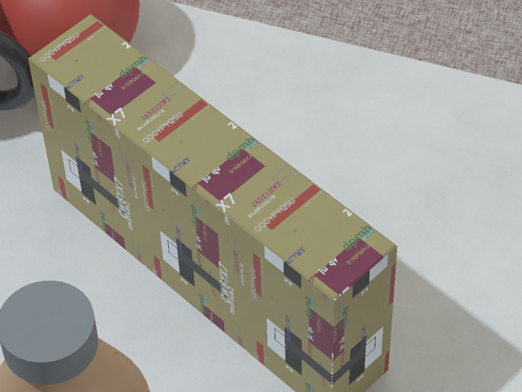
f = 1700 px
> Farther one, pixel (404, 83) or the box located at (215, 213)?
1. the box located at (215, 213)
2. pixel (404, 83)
2
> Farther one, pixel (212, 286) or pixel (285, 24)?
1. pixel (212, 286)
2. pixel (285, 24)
2
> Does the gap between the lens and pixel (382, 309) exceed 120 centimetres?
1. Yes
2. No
2
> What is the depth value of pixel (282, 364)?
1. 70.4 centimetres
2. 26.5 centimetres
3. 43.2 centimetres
1
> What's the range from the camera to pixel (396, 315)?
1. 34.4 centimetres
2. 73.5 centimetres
2
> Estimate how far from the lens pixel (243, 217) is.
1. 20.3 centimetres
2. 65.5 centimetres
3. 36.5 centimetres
2
